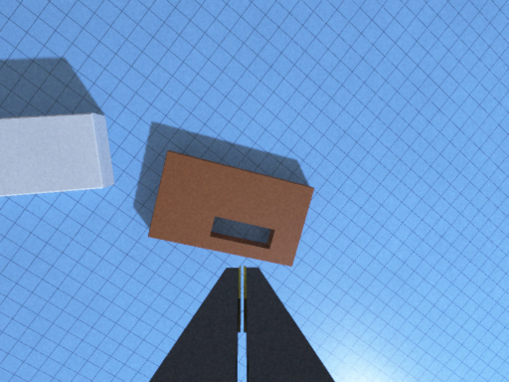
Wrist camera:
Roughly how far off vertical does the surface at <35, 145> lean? about 90°
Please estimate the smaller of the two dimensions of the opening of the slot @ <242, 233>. about 1.5 cm
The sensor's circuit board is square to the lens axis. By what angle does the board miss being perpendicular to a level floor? about 79°
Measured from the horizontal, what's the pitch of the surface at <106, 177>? about 89°
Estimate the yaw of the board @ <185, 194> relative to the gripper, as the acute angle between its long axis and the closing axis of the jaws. about 14°
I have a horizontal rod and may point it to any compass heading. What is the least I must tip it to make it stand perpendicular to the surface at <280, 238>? about 90°
